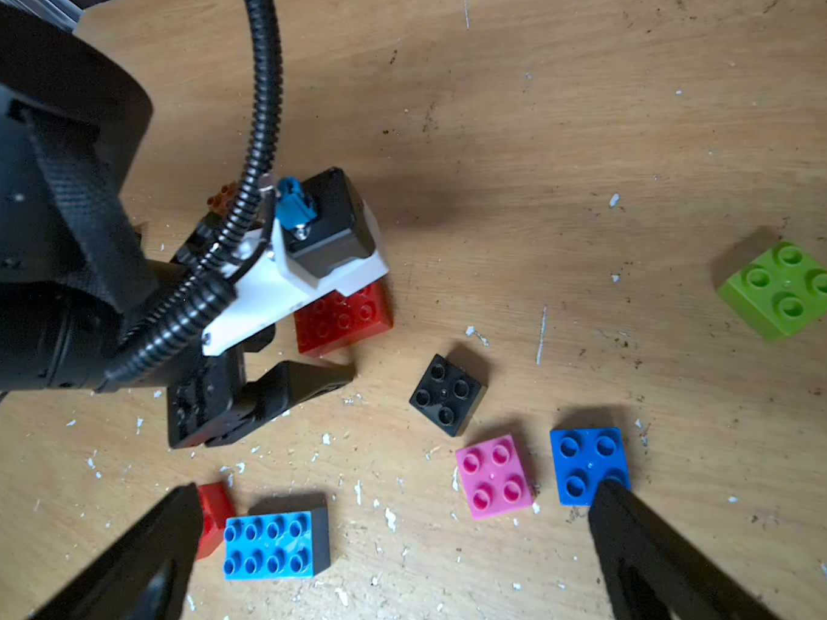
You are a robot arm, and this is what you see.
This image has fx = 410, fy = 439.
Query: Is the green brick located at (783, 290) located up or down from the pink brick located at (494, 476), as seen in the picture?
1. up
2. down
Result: 1.
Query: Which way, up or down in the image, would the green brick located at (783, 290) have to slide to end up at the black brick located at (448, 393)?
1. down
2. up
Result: 1.
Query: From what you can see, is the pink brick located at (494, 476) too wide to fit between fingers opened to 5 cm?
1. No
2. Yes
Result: 1.
